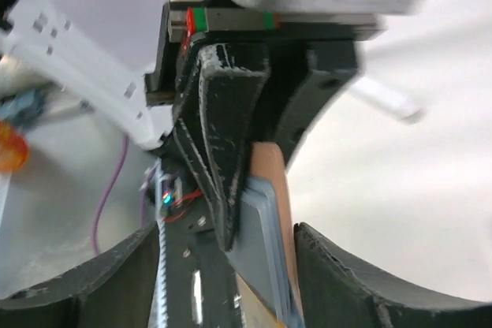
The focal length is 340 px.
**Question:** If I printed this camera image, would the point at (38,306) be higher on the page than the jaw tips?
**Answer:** No.

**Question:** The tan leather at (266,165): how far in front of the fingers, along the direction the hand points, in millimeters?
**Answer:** Roughly 16 millimeters.

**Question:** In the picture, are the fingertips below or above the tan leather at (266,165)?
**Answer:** Below.

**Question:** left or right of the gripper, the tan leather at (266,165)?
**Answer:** Right.

